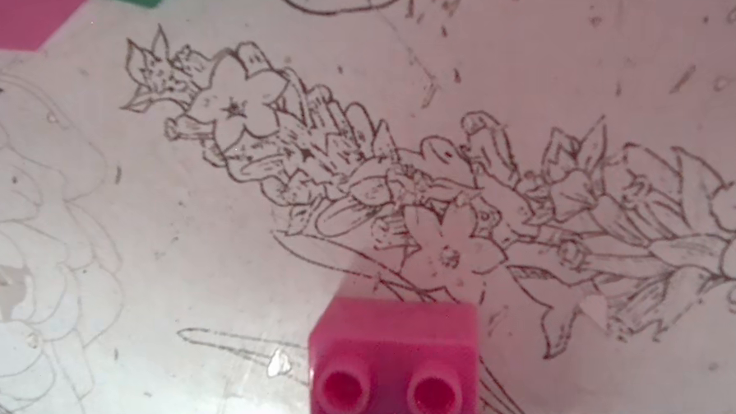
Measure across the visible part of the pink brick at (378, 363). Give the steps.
Actual span ≈ 3.2 cm
Endpoints: (310, 360), (477, 369)
Span in pixels = sqrt((477 - 310)^2 + (369 - 360)^2) = 167 px
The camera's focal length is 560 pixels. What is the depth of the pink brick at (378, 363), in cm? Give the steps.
Distance from the camera = focal length * actual span / span in pixels = 560 * 3.2 / 167 = 10.7 cm
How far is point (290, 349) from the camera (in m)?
0.125
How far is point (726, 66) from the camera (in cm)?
10.5
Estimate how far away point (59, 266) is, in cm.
13.1
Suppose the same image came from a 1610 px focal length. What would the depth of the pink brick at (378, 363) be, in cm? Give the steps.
Distance from the camera = focal length * actual span / span in pixels = 1610 * 3.2 / 167 = 30.9 cm
